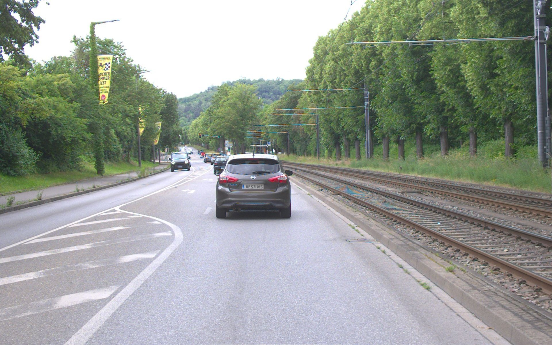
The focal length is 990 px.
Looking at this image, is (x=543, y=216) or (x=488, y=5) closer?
(x=543, y=216)

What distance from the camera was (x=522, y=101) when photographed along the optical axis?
162 ft

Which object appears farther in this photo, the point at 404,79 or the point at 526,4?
the point at 404,79

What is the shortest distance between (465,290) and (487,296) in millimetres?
669

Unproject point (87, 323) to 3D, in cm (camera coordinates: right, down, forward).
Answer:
(-169, 140, 893)

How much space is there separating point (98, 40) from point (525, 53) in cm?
3617

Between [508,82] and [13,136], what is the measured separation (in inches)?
961

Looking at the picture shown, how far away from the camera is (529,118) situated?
51.6m

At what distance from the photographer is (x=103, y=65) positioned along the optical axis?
7013cm

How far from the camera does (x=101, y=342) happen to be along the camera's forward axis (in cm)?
810

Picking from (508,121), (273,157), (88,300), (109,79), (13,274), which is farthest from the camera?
(109,79)

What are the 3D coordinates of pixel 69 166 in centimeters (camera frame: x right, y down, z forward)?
(-1324, -18, 6359)

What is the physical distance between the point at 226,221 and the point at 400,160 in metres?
56.1

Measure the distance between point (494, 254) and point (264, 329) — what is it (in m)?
7.98

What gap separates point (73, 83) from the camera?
60250mm

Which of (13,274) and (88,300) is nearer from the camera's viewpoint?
(88,300)

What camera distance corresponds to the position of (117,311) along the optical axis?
973 centimetres

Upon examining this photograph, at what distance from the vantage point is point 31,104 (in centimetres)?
4924

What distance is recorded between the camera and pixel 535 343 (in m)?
7.40

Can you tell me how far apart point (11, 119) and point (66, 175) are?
888cm

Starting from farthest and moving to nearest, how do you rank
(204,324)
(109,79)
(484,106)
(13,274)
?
(109,79)
(484,106)
(13,274)
(204,324)

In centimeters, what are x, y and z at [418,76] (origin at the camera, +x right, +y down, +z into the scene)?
(960, -614, 6545)

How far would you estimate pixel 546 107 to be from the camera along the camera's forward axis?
43.1 metres
